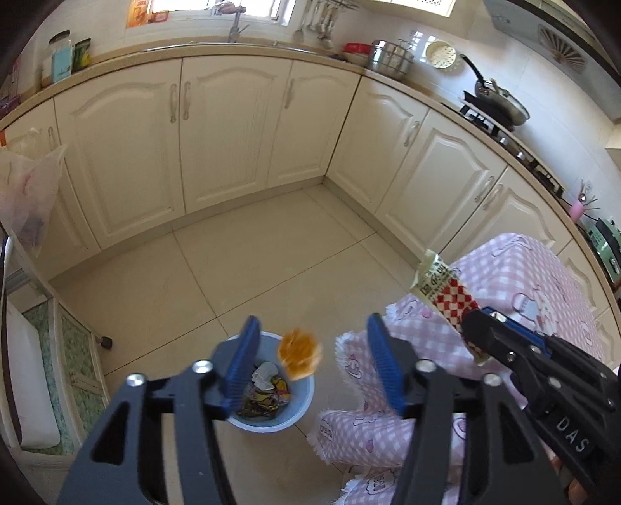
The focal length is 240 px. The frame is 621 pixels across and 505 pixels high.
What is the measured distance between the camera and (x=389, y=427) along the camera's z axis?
0.298 metres

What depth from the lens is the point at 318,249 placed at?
112.5 cm

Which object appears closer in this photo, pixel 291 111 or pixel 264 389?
pixel 264 389

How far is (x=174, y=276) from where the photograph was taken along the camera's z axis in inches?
33.16

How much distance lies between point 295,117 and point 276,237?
56.5cm

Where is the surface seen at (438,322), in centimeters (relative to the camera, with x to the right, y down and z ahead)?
(16.6, 8.2, 27.6)

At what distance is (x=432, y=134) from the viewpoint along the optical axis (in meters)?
0.834

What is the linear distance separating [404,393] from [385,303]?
102.6 centimetres

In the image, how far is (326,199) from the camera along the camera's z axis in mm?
1384

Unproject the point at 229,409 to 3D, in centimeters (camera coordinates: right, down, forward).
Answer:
(-2.6, 4.7, 6.2)

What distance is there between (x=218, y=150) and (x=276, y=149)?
0.292 metres

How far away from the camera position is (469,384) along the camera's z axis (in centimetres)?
6.5

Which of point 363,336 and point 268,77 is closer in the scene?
point 363,336

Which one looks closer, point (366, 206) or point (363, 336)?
point (363, 336)

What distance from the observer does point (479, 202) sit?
0.800m

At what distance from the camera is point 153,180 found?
0.709m

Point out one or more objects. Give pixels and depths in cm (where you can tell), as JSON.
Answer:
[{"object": "orange peel", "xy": [300, 356]}, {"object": "blue bin", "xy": [301, 408], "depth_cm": 46.4}]

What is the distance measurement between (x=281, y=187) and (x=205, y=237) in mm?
504
